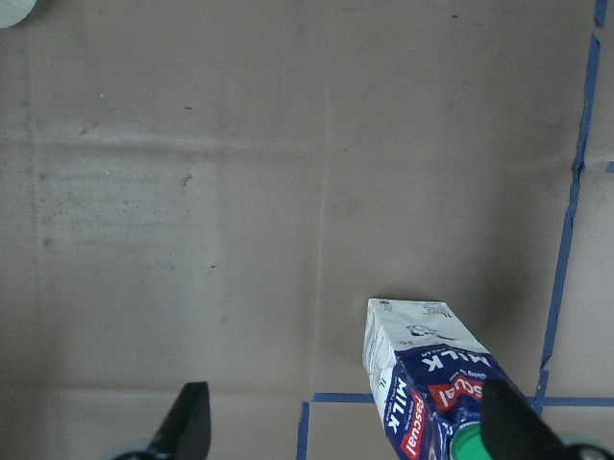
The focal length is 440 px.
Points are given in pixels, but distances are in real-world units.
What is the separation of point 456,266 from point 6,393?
448 mm

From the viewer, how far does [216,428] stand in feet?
1.45

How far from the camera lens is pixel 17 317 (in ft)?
1.36

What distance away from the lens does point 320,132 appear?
390 mm

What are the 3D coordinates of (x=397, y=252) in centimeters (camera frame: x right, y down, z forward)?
(8.4, 2.1, 41.3)

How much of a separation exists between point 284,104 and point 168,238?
159 mm

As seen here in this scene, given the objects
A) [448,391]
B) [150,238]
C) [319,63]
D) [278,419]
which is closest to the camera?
[448,391]

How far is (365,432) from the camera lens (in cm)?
44.8

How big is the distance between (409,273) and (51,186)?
33.2 cm

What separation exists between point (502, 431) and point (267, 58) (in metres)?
0.33

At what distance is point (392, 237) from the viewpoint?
1.346 ft

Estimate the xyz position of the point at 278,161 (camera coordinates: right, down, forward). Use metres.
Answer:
(-0.026, -0.060, 0.394)

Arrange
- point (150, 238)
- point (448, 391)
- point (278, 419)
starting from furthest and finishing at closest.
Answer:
point (278, 419) > point (150, 238) > point (448, 391)

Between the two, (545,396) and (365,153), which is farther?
(545,396)

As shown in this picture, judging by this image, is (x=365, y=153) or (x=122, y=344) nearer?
(x=365, y=153)

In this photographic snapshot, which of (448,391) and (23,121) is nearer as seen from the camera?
(448,391)

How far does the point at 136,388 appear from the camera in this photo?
1.415 feet

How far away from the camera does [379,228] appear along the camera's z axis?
408mm

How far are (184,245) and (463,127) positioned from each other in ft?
0.89

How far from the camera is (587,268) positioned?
16.63 inches

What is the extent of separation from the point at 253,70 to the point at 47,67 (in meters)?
0.17

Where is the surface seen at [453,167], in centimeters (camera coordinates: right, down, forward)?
(13.2, -5.7, 39.9)

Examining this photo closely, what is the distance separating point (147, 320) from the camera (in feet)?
1.37
